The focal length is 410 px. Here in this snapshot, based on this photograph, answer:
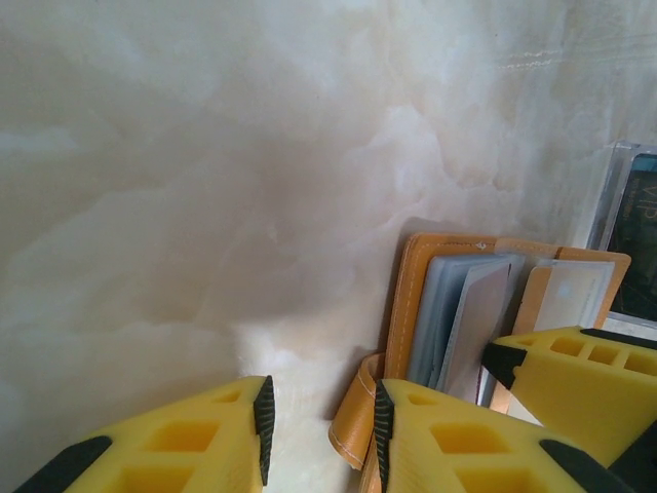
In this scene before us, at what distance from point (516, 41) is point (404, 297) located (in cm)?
9.7

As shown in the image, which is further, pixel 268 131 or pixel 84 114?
pixel 268 131

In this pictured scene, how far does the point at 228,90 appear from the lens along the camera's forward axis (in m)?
0.08

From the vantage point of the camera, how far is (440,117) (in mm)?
122

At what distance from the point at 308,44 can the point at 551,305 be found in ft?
0.53

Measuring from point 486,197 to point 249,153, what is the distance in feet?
0.34

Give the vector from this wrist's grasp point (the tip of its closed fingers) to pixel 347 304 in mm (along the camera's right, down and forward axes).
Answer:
(7, -19, 22)

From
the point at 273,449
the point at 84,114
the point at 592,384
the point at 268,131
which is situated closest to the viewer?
the point at 84,114

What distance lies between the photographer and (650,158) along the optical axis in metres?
0.23

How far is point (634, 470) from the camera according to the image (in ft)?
0.46

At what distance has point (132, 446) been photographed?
0.06 metres

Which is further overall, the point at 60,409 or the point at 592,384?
the point at 592,384

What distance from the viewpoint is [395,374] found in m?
0.13

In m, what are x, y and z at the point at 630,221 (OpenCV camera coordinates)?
(0.185, -0.017, 0.239)

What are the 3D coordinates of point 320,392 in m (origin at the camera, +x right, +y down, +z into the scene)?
(0.000, 0.042, 0.119)

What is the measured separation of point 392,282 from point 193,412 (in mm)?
74

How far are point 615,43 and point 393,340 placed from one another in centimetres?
18.9

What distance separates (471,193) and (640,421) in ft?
0.31

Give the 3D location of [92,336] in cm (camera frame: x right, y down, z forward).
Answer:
(-4.2, 1.6, 7.3)

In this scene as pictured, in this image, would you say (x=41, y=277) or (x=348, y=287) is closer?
(x=41, y=277)

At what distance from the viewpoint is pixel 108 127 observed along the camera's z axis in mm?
66

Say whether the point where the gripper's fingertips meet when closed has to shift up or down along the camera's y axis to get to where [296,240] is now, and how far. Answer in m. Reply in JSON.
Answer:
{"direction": "up", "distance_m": 0.036}

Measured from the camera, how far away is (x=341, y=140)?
9.9 cm

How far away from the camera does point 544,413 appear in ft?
0.52

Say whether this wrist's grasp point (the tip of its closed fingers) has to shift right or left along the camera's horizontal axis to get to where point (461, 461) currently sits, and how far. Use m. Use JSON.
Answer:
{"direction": "right", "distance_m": 0.019}

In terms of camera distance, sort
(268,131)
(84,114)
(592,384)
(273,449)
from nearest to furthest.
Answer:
1. (84,114)
2. (268,131)
3. (273,449)
4. (592,384)

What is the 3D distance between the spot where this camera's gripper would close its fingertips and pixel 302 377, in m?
0.02
